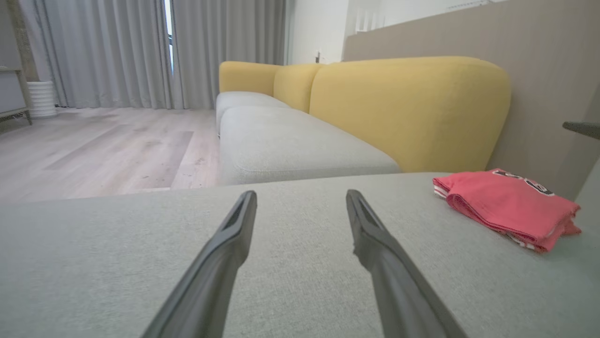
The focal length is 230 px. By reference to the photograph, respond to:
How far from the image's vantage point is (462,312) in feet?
0.672

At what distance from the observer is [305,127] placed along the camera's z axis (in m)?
0.963

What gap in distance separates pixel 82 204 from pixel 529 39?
1193 mm

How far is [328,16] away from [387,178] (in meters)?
2.017

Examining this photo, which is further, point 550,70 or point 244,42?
point 244,42

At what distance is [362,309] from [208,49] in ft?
12.108

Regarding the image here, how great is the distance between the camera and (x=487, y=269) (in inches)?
10.12

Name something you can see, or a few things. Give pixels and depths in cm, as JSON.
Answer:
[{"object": "jersey", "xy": [506, 202], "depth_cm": 33.7}, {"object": "yellow backrest", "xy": [408, 108], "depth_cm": 77.3}, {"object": "pale wood floor", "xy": [94, 150], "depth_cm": 151.9}]

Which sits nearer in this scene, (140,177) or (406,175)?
(406,175)

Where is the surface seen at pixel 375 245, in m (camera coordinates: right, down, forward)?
(0.026, 0.023, 0.078)

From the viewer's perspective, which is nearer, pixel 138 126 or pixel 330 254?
pixel 330 254

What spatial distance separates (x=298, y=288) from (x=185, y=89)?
11.989ft

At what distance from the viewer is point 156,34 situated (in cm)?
284.3

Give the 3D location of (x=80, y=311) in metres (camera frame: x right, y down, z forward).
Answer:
(-0.177, 0.106, 0.174)

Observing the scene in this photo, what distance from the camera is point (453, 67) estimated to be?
2.145ft

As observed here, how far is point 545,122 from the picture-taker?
0.656 metres

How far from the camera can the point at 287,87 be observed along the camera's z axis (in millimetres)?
2069

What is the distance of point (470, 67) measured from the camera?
640 mm
